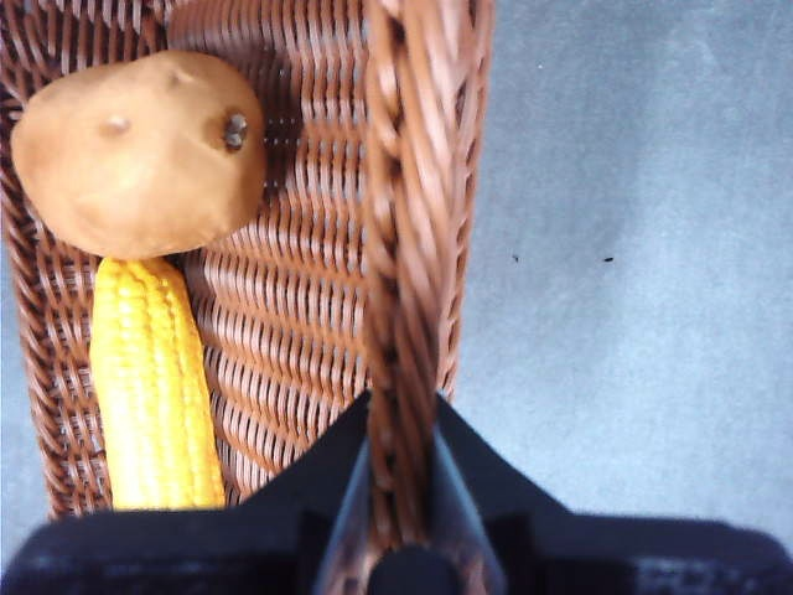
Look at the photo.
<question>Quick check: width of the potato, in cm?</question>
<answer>about 7.4 centimetres</answer>
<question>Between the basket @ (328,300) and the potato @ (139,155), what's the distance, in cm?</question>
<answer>about 7.0 centimetres</answer>
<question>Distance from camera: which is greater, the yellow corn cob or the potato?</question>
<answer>the yellow corn cob</answer>
